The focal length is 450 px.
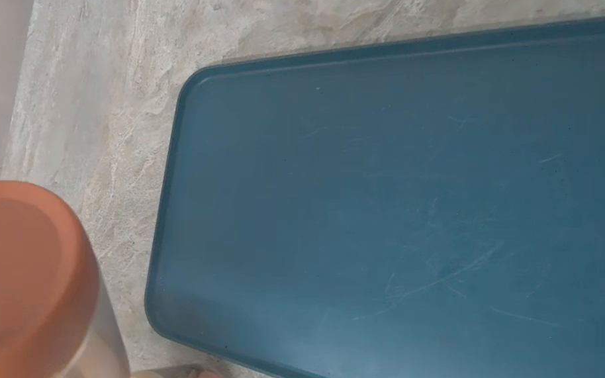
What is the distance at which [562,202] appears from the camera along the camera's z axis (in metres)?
0.36

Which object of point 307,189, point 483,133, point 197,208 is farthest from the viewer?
point 197,208

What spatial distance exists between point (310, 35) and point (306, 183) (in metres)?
0.14

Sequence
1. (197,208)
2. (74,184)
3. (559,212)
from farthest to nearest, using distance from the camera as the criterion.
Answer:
(74,184) > (197,208) > (559,212)

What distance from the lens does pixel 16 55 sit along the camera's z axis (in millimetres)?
671

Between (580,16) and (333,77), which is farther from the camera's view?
(333,77)

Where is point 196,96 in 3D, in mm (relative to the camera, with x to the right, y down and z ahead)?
(-119, -96, 487)

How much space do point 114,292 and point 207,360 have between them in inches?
5.62

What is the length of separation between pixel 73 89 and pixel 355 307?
468 mm

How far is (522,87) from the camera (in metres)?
0.38

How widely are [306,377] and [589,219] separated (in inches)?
8.71

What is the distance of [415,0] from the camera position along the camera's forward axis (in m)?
0.42

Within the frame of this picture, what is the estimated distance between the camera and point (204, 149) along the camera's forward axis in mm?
470

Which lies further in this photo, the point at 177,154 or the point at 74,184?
the point at 74,184

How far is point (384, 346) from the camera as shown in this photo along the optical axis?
0.38m

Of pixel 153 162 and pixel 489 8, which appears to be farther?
pixel 153 162

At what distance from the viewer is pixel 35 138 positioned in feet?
1.95

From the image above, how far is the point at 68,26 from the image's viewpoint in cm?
60.8

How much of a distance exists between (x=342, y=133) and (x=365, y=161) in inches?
1.25

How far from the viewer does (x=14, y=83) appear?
67.4 cm

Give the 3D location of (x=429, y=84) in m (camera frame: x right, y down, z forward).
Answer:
(0.094, -0.078, 0.402)

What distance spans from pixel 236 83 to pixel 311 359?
0.860ft

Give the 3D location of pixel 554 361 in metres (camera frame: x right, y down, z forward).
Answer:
(0.153, 0.103, 0.343)
